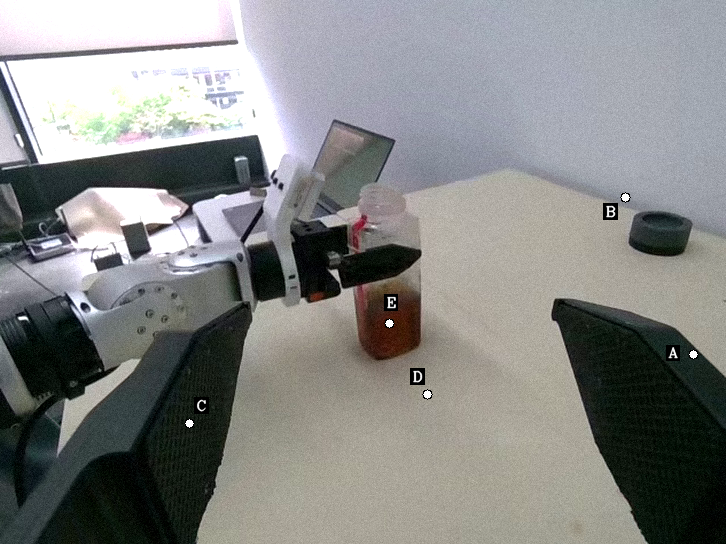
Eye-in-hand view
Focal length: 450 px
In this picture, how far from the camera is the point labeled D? Roughly 0.377 metres.
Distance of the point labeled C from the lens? That's 0.069 metres.
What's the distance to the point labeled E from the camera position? It's about 0.407 metres away.
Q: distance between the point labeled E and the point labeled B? About 0.515 metres, straight-line.
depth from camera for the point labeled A The depth is 0.071 metres.
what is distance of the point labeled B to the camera Depth: 0.706 metres.
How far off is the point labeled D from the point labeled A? I'd say 0.318 metres.
